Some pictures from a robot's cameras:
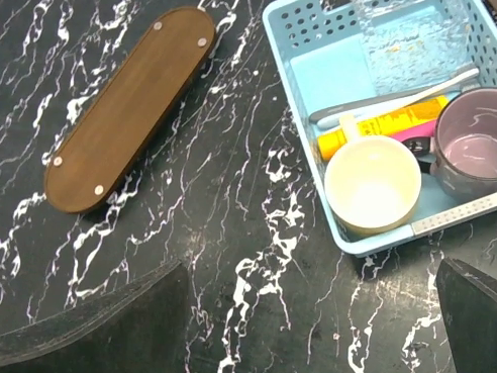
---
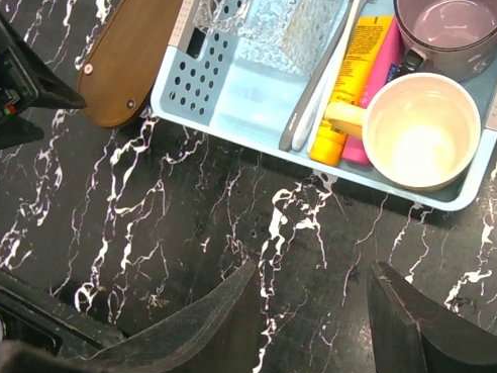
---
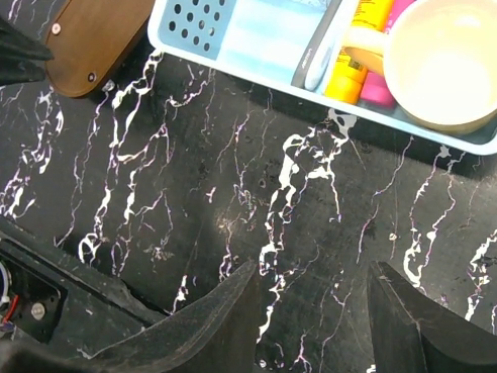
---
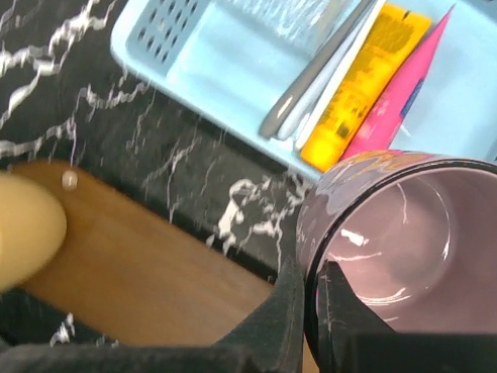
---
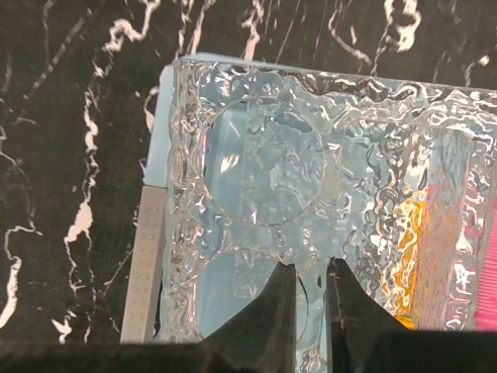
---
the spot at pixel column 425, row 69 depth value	11.2 in
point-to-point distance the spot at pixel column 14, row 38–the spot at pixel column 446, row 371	13.5 in
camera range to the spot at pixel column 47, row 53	12.2 in
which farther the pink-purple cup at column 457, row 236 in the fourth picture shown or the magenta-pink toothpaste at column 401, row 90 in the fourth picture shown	the magenta-pink toothpaste
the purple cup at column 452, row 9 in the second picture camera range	14.9 in
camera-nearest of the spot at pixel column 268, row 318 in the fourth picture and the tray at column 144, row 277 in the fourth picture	the spot at pixel column 268, row 318 in the fourth picture
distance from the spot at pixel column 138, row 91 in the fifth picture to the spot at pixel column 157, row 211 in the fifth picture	4.7 in
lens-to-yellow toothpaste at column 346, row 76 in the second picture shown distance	15.9 in
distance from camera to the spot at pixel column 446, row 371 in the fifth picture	1.2 in
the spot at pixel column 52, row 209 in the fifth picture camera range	12.1 in
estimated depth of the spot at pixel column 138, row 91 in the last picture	11.9 in
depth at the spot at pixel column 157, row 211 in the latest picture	8.4 in
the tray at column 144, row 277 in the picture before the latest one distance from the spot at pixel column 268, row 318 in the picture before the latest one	11.1 in
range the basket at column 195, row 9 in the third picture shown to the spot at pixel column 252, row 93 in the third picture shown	3.4 in
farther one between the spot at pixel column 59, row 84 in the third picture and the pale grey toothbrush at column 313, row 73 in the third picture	the spot at pixel column 59, row 84 in the third picture
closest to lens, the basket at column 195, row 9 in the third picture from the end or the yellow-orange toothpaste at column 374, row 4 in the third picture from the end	the yellow-orange toothpaste
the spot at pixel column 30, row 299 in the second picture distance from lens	22.8 in
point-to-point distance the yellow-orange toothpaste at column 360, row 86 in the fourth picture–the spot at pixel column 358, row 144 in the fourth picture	1.8 in
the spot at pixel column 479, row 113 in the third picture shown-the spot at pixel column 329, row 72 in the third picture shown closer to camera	the spot at pixel column 479, row 113 in the third picture shown
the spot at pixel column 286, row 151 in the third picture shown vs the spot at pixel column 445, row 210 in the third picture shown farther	the spot at pixel column 286, row 151 in the third picture shown
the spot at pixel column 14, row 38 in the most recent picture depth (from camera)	12.3 in
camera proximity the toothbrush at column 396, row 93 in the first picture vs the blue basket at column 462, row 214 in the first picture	the blue basket
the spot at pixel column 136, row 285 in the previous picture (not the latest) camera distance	14.0 in
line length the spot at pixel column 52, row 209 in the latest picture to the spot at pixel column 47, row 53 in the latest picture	3.9 in
